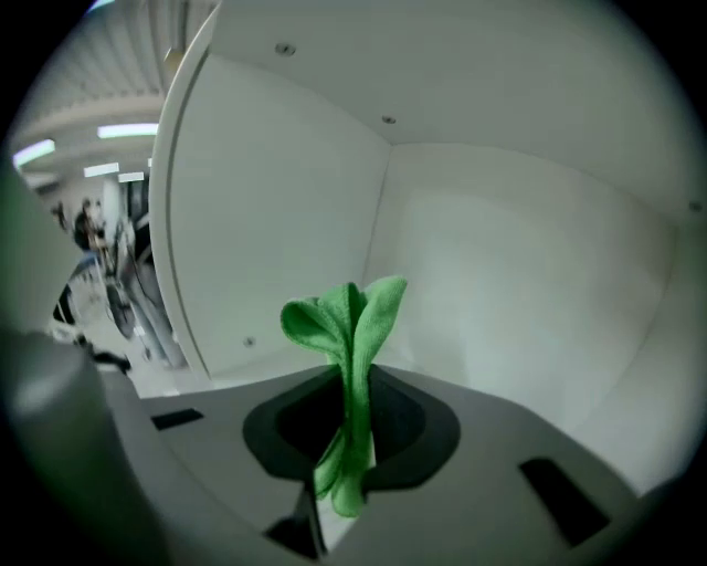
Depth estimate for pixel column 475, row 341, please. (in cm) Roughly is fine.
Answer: 17
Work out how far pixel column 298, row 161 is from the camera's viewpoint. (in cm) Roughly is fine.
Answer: 14
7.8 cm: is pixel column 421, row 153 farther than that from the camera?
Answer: Yes.
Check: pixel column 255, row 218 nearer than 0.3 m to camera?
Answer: Yes.
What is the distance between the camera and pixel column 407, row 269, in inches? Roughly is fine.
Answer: 9
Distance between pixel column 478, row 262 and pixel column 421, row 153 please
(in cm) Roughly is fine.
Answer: 15
